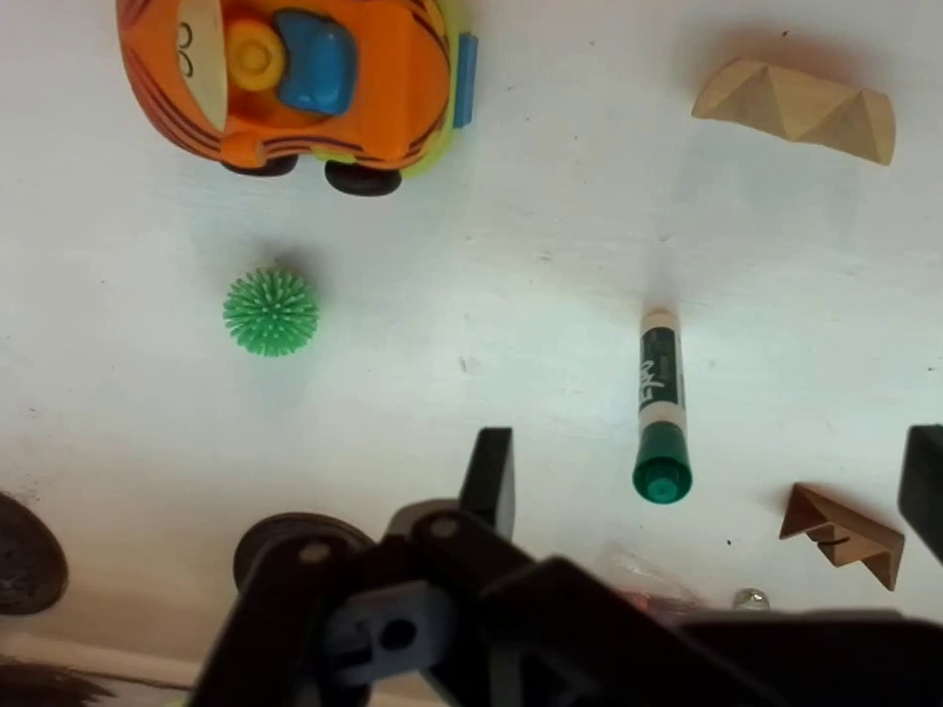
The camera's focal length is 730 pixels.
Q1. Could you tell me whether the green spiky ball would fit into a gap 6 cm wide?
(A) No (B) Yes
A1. B

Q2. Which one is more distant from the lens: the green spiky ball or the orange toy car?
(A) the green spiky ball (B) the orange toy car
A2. A

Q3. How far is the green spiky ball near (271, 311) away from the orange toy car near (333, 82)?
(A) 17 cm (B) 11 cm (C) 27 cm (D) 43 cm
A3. B

